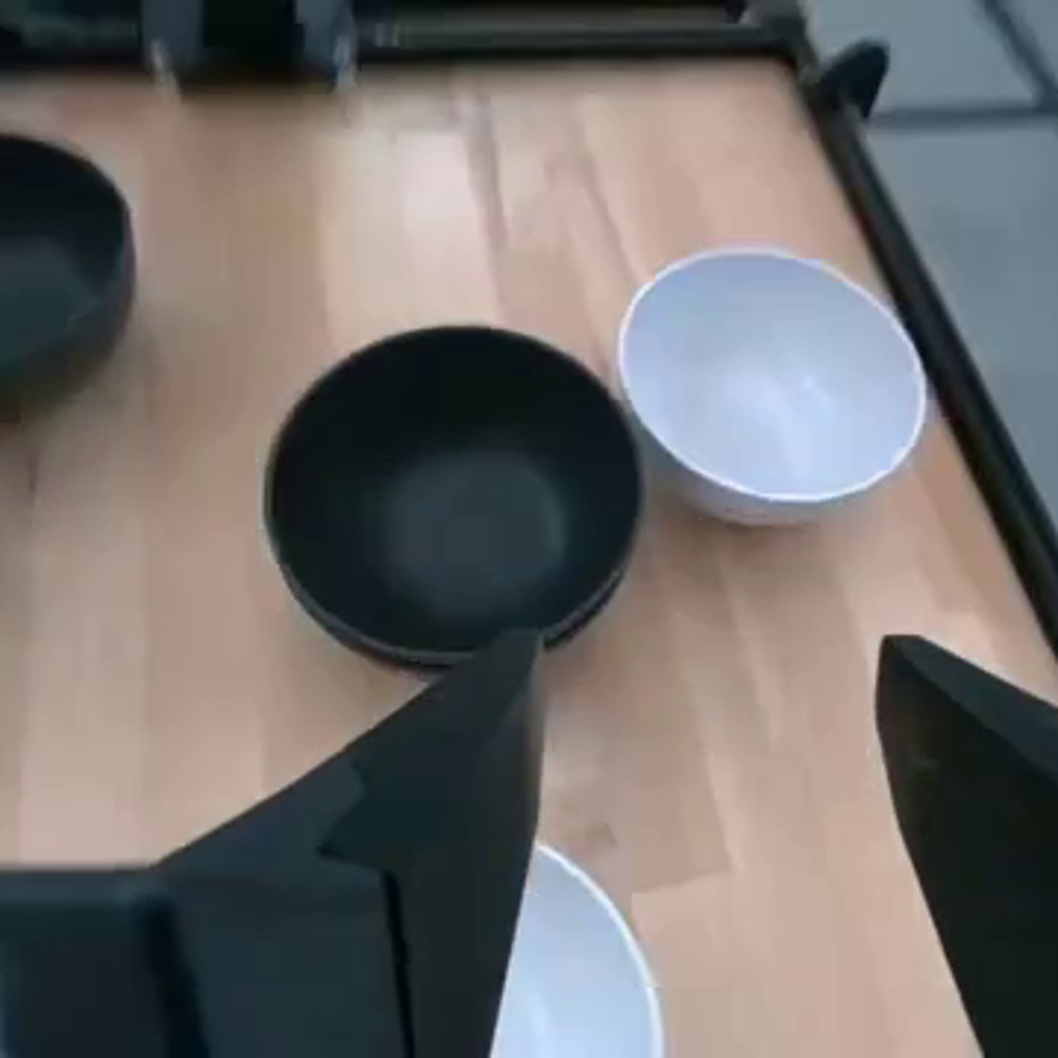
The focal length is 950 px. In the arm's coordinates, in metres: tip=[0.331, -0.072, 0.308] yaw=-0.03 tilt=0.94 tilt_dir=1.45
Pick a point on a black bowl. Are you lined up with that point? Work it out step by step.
Black bowl: at (454, 483)
Going straight down, the gripper lands at: (567, 989)
Gap right in the picture ≈ -0.061 m
Gap up in the picture ≈ 0.211 m
Picture right, in the arm's axes = (cos(yaw), sin(yaw)) = (cos(-0.03), sin(-0.03)) = (1.000, -0.030)
Picture up, in the arm's axes = (-sin(yaw), cos(yaw)) = (0.030, 1.000)
Move = gap right · picture right + gap up · picture up = -0.061 · (1.000, -0.030) + 0.211 · (0.030, 1.000) = (-0.055, 0.213) m
New position = tip + move = (0.331, -0.072) + (-0.055, 0.213) = (0.276, 0.141) m
Distance to move = √((-0.055)² + 0.213²) = 0.220 m
Lined up (within 0.02 m)? 0.220 ≥ 0.02, so no
